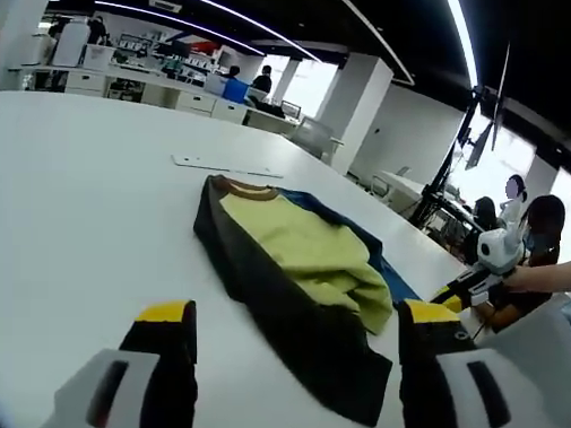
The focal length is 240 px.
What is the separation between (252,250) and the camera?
266mm

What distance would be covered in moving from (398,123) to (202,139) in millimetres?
4862

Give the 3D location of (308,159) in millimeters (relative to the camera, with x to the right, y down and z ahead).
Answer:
(95, -229, 988)

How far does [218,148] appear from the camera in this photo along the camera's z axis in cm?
63.5

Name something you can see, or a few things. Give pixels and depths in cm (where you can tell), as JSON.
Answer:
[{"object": "garment", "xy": [301, 277], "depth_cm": 26.5}, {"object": "thin white strip", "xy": [227, 167], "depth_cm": 53.1}, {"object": "white table", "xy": [46, 186]}]

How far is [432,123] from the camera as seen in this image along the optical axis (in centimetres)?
393.1

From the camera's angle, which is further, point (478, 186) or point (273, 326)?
point (478, 186)

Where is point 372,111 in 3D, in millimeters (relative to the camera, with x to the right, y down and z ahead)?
(1698, -2006, 4136)

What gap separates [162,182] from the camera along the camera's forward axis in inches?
14.03

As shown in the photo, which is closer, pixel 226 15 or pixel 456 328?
pixel 456 328

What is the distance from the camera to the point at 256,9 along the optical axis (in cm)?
340.7

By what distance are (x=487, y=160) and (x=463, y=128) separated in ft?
11.735

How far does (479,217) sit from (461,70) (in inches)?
111.10

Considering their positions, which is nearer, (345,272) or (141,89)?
(345,272)

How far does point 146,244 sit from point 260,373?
177 mm

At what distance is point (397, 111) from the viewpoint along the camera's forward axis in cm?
437.2

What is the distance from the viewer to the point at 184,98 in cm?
194.7

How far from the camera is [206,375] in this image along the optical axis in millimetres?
142
